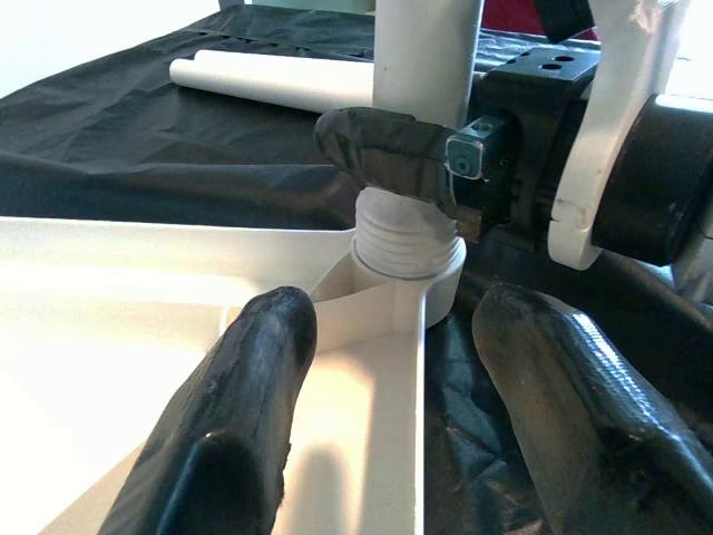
Depth of the spot at (502, 468) from the viewer, in inches? Reply in plain English.

7.0 in.

Is the distance from the camera to the spot at (194, 195) smaller than the distance from the camera to the spot at (421, 84)? True or false?

false

Depth-wise, the spot at (218, 365) or the spot at (412, 321): which comes first? Reply in plain English.

the spot at (218, 365)

Give the depth of the spot at (134, 348) relative to the camera. (Unit: inches) Reply in plain English.

The spot at (134, 348) sits about 8.5 in away.

Report the depth value at the spot at (197, 98). (Unit: inches) Reply in plain English.

That's 18.8 in.

How far do you reckon the spot at (218, 365) is from the spot at (197, 98), in inches? Reply in plain English.

Best guess: 18.9 in.

Give me the direct distance from the spot at (412, 321) to the spot at (134, 348). (Unit: inches) Reply in plain English.

I get 5.3 in.

